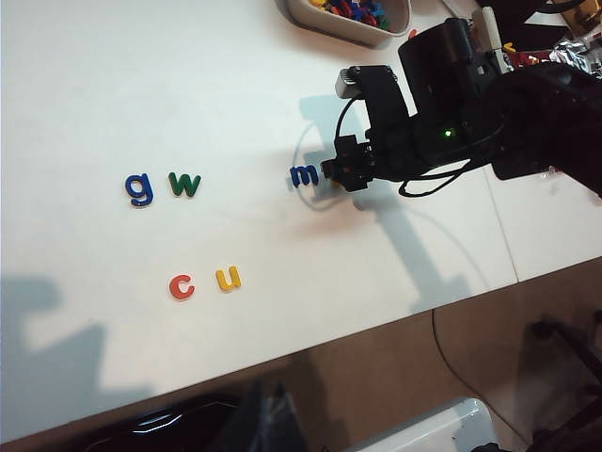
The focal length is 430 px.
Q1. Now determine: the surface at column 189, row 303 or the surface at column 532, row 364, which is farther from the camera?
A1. the surface at column 532, row 364

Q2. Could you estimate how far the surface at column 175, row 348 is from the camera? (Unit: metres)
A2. 0.415 m

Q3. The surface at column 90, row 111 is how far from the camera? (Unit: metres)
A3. 0.434 m

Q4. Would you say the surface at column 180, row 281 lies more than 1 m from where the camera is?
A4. no

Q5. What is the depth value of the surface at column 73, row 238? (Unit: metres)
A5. 0.400 m

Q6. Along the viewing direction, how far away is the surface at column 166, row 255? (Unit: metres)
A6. 0.432 m

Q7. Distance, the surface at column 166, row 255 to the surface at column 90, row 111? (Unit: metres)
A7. 0.164 m

